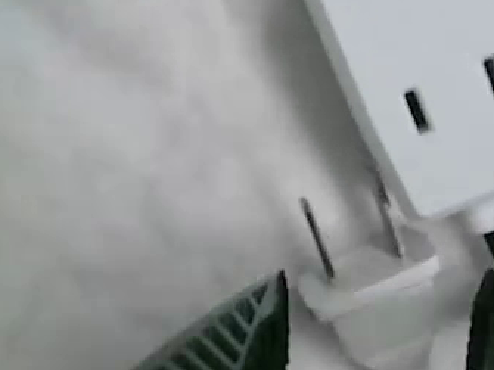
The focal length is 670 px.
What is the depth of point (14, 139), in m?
0.115
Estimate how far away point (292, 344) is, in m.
0.130
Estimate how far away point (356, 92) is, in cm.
10.1
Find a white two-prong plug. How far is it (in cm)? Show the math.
Location: (375, 295)
Edge pixels: (340, 339), (439, 265)
Size in the image = √((439 - 340)² + (339 - 265)²) = 124 px
Actual size ≈ 2.2 cm
Depth = focal length · actual size / size in the image = 670 · 2.2 / 124 = 11.9 cm
